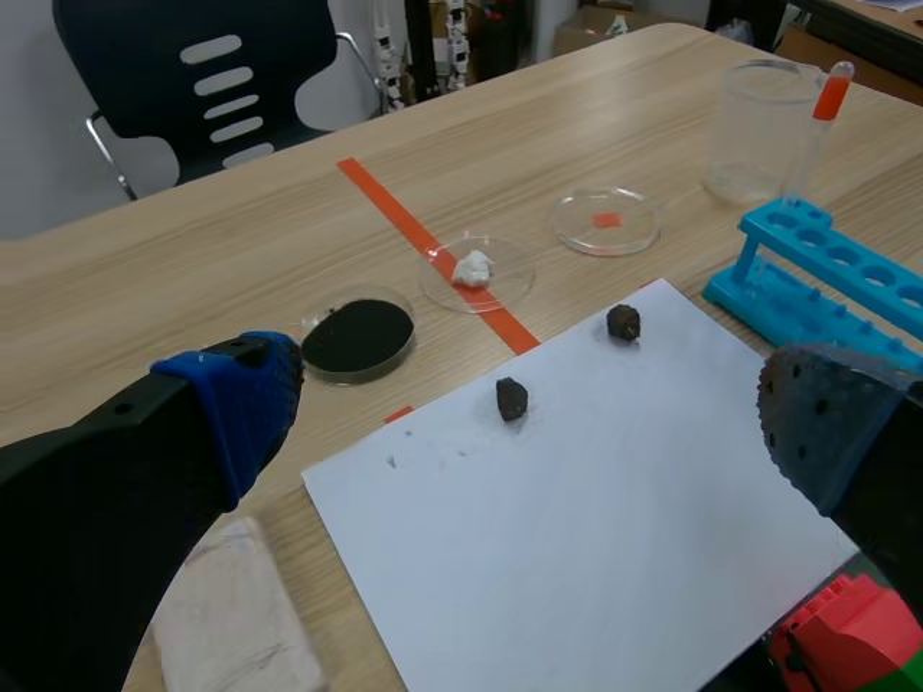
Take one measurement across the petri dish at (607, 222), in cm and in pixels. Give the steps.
True span ≈ 9.4 cm
Edges: (550, 224), (658, 220)
Span in the image = sqrt((658 - 550)^2 + (224 - 220)^2) = 108 px
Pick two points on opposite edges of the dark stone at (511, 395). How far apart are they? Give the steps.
True span ≈ 2.7 cm
Edges: (511, 378), (511, 421)
Span in the image = 421 - 378 = 43 px
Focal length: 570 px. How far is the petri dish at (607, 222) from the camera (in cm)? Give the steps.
Depth = focal length * true span / span in the image = 570 * 9.4 / 108 = 49.6 cm
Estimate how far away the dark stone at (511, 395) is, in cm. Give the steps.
Depth = focal length * true span / span in the image = 570 * 2.7 / 43 = 35.8 cm
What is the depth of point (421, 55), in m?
1.467
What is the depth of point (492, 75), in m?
1.840
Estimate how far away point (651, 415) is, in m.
0.357
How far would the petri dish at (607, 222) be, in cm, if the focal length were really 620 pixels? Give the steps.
Depth = focal length * true span / span in the image = 620 * 9.4 / 108 = 54.0 cm
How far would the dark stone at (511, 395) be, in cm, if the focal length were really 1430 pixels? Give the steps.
Depth = focal length * true span / span in the image = 1430 * 2.7 / 43 = 89.8 cm
